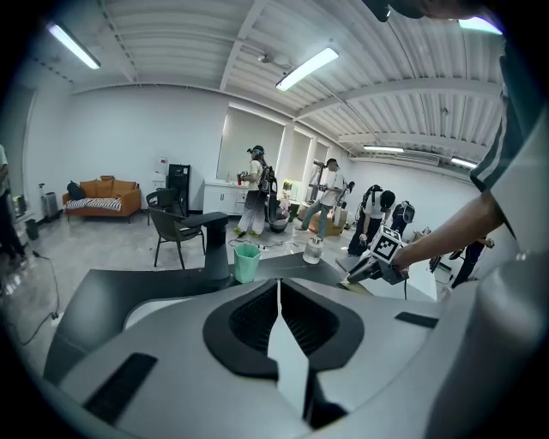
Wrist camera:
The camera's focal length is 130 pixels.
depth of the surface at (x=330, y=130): 3.44 m
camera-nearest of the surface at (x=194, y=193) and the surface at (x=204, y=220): The surface at (x=204, y=220)
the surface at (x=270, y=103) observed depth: 2.41 m
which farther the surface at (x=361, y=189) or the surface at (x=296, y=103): The surface at (x=361, y=189)
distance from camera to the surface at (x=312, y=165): 3.94 m
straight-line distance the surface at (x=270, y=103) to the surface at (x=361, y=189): 4.21 m
